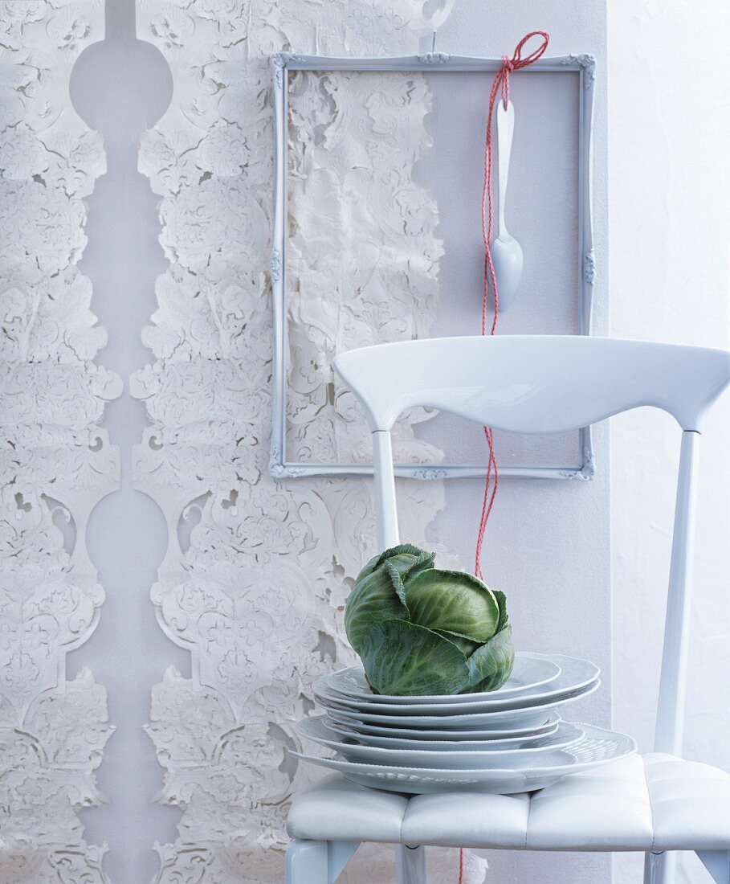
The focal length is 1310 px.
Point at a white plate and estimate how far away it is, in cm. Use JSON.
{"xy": [489, 777], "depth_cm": 120.1}
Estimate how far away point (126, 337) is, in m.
1.71
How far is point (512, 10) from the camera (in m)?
1.72
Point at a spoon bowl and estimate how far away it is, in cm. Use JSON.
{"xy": [507, 268], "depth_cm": 166.4}
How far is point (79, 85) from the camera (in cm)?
172.4
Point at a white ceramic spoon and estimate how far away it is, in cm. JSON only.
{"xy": [503, 239], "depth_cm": 167.3}
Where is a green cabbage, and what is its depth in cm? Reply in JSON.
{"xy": [428, 628], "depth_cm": 125.0}
